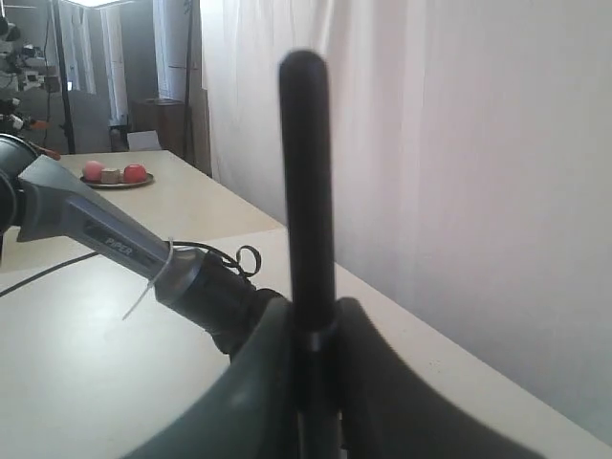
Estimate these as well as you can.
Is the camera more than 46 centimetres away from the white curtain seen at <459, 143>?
yes
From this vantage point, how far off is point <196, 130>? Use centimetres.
270.2 centimetres
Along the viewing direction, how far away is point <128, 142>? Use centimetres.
317.8 centimetres
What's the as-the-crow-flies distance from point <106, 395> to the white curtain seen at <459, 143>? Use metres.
0.724 metres
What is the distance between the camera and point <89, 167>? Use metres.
1.866 metres
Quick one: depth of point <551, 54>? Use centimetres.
71.6 centimetres
